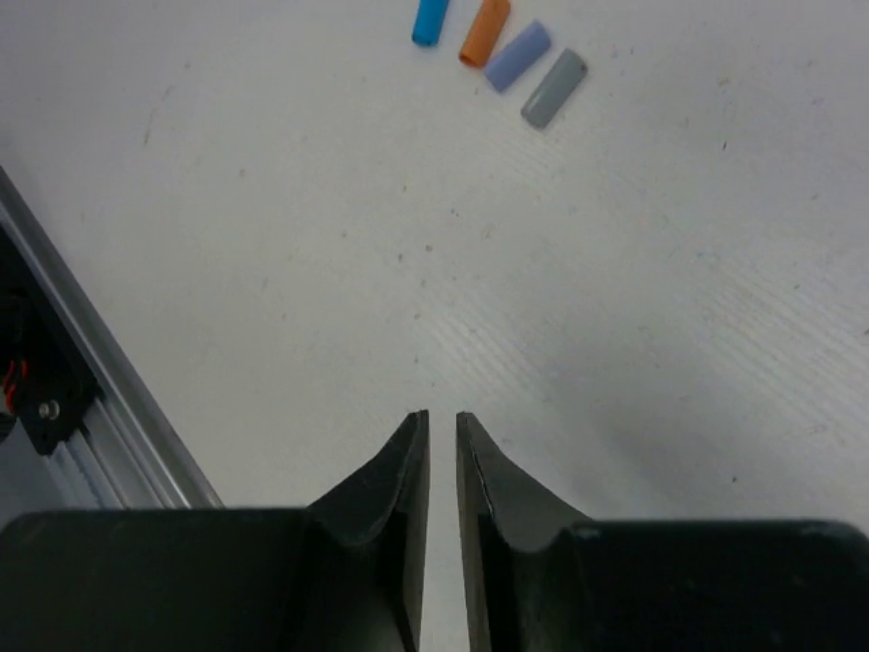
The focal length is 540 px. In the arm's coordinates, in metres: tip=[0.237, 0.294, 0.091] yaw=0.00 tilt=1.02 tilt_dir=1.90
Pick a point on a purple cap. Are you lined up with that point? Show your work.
Purple cap: pixel (530, 46)
Spot straight below the gripper: (533, 387)
Gap right in the image ~ 0.002 m
Gap up in the image ~ 0.143 m
Image right, in the arm's axes = (cos(yaw), sin(yaw)) = (cos(0.00), sin(0.00)) = (1.000, 0.000)
Image up, in the arm's axes = (-sin(yaw), cos(yaw)) = (0.000, 1.000)
Move = gap right * image right + gap up * image up = 0.002 * (1.000, 0.000) + 0.143 * (0.000, 1.000) = (0.002, 0.143) m
New position = tip + move = (0.237, 0.294) + (0.002, 0.143) = (0.239, 0.437) m
Distance to move = sqrt(0.002**2 + 0.143**2) = 0.143 m
Lined up (within 0.02 m)? 0.143 >= 0.02, so no
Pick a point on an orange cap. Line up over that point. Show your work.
Orange cap: pixel (475, 46)
Spot straight below the gripper: (533, 387)
Gap right in the image ~ -0.023 m
Gap up in the image ~ 0.149 m
Image right, in the arm's axes = (cos(yaw), sin(yaw)) = (cos(0.00), sin(0.00)) = (1.000, 0.000)
Image up, in the arm's axes = (-sin(yaw), cos(yaw)) = (0.000, 1.000)
Move = gap right * image right + gap up * image up = -0.023 * (1.000, 0.000) + 0.149 * (0.000, 1.000) = (-0.023, 0.149) m
New position = tip + move = (0.237, 0.294) + (-0.023, 0.149) = (0.214, 0.443) m
Distance to move = sqrt((-0.023)**2 + 0.149**2) = 0.151 m
Lined up already (within 0.02 m)? 0.151 >= 0.02, so no
